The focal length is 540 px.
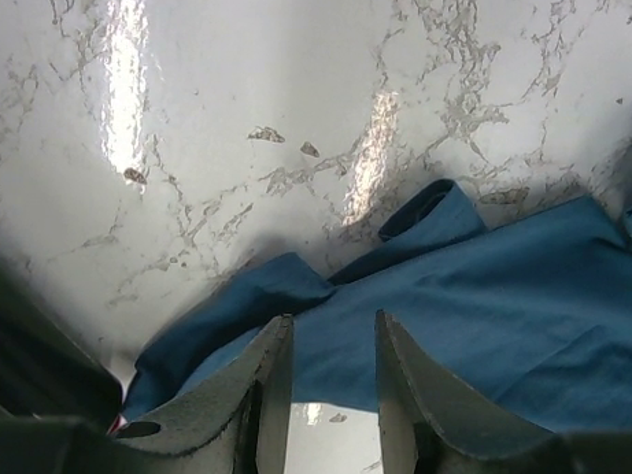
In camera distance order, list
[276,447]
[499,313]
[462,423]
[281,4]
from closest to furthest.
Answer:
[462,423]
[276,447]
[281,4]
[499,313]

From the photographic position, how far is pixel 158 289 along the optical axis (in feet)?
0.899

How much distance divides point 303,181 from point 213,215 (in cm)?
4.6

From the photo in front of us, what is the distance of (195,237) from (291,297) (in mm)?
55

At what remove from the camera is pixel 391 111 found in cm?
24.9

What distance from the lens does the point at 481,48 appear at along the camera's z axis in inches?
9.52

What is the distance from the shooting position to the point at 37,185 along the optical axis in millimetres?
242

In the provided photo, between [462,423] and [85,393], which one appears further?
[85,393]

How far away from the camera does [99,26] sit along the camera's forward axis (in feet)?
0.717

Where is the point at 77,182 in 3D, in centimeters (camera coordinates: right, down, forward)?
(-10.6, -2.4, 24.4)

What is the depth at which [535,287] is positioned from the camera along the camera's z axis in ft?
0.866

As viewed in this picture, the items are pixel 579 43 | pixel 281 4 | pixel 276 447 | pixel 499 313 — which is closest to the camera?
pixel 276 447

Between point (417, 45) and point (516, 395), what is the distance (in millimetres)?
199

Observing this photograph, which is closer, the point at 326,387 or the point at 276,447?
the point at 276,447

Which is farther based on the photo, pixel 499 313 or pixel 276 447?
pixel 499 313

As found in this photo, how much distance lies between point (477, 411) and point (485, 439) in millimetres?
14

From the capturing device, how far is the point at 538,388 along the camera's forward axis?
11.73 inches

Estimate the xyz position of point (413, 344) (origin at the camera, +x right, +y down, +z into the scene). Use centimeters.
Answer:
(2.2, 2.4, 11.8)

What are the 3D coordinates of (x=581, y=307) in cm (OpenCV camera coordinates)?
(13.4, 3.5, 26.2)

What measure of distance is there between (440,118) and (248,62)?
0.301 ft

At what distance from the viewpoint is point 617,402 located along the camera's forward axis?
295 mm

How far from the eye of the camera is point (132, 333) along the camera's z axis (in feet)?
0.929

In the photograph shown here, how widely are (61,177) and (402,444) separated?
20.6 centimetres
